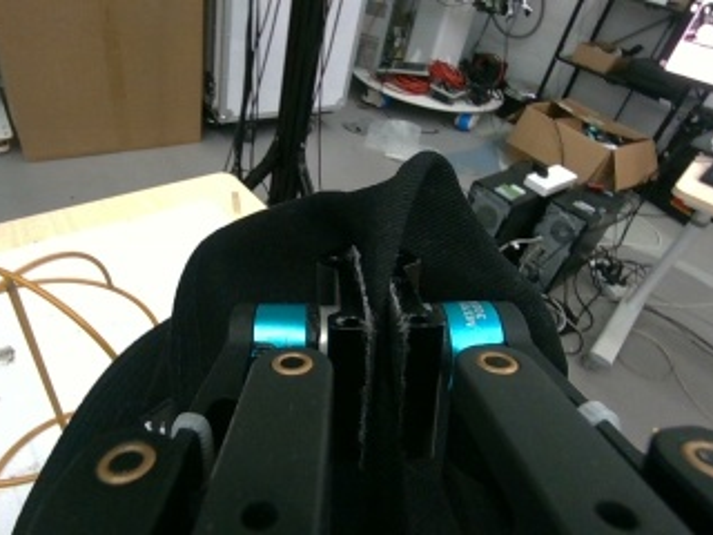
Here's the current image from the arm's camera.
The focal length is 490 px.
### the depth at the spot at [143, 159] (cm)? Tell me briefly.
The range from the camera to the spot at [143, 159] is 201.9 cm.

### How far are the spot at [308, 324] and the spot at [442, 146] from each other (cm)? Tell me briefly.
Measured in 3D, the distance from the spot at [308, 324] to the spot at [442, 146] is 286.2 cm.

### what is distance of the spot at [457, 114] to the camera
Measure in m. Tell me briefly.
From where the picture was taken, the spot at [457, 114] is about 3.103 m away.

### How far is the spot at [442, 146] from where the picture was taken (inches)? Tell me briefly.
The depth of the spot at [442, 146] is 110.9 in.

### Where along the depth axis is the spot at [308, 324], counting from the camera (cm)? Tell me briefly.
The z-distance from the camera to the spot at [308, 324] is 8.6 cm.

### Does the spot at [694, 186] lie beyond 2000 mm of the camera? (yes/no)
No

